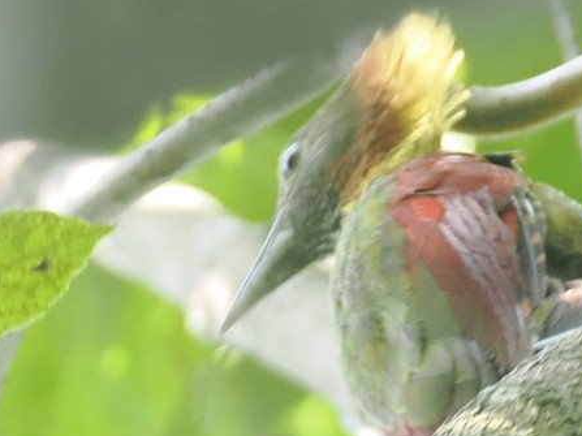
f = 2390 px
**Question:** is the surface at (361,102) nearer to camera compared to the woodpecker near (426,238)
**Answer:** no

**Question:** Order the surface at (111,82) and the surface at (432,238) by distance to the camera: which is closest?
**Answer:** surface at (111,82)

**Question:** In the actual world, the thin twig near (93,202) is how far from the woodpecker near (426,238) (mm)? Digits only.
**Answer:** 77

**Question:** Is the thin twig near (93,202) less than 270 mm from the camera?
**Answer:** no

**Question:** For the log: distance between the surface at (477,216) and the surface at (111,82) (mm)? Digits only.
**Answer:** 276

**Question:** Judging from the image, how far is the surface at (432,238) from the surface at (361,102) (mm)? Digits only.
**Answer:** 103

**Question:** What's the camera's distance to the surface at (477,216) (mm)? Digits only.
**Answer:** 553

